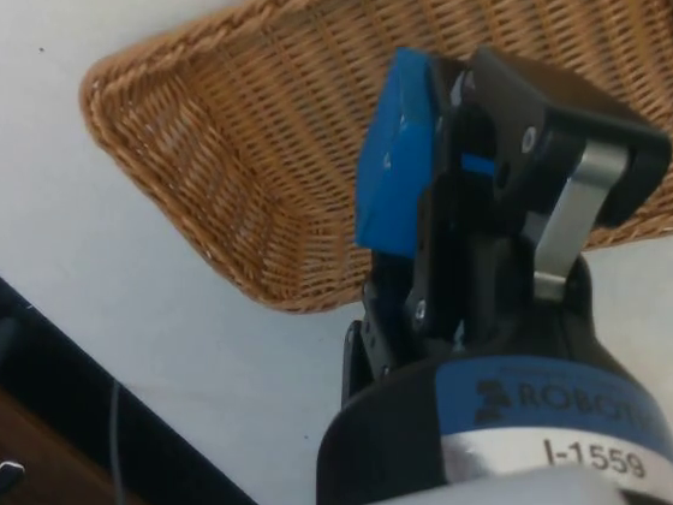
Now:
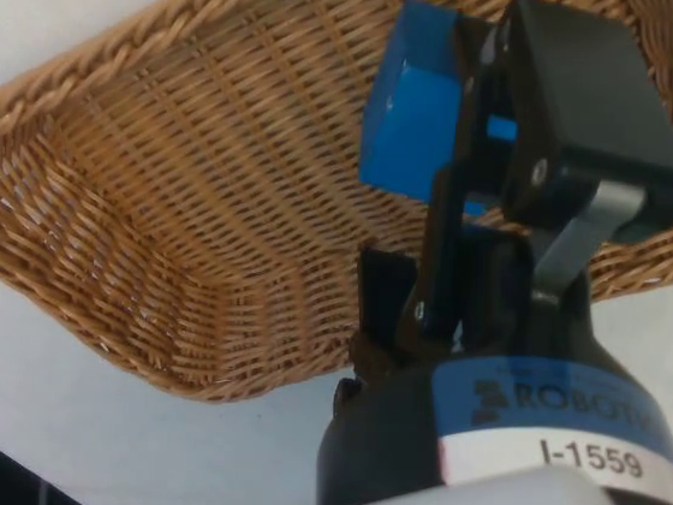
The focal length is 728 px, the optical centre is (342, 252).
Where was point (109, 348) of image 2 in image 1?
[214, 256]
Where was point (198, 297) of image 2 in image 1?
[285, 225]
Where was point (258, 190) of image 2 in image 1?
[347, 135]
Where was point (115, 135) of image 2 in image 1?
[238, 80]
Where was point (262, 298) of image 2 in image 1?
[339, 230]
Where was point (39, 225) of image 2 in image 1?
[171, 149]
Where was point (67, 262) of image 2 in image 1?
[190, 182]
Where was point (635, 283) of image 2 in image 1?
[655, 229]
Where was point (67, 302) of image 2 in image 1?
[188, 214]
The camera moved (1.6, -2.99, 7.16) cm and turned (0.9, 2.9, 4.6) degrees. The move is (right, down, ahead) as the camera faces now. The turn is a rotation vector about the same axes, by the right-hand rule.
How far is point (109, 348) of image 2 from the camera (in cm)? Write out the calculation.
Same point in image 1: (214, 256)
Lens distortion: small
With the camera's turn undone = (214, 256) rotated by (-0.9, -2.9, -4.6) degrees = (177, 279)
Parallax in y = 279 - 348 = -69 px
Pixels from centre = 279 - 252 = 27 px
Depth = (focal length × move down - pixels from centre × move ahead) / parallax = (728 × (-2.99) - 27 × 7.16) / (-69) = (-2176.72 - 193.32) / (-69) = -2370.04 / (-69) = 34.3 cm
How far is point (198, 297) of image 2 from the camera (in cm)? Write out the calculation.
Same point in image 1: (285, 225)
Lens distortion: small
With the camera's turn undone = (285, 225) rotated by (-0.9, -2.9, -4.6) degrees = (246, 242)
Parallax in y = 242 - 297 = -55 px
Pixels from centre = 242 - 252 = -10 px
Depth = (focal length × move down - pixels from centre × move ahead) / parallax = (728 × (-2.99) - (-10) × 7.16) / (-55) = (-2176.72 - (-71.6)) / (-55) = -2105.12 / (-55) = 38.3 cm
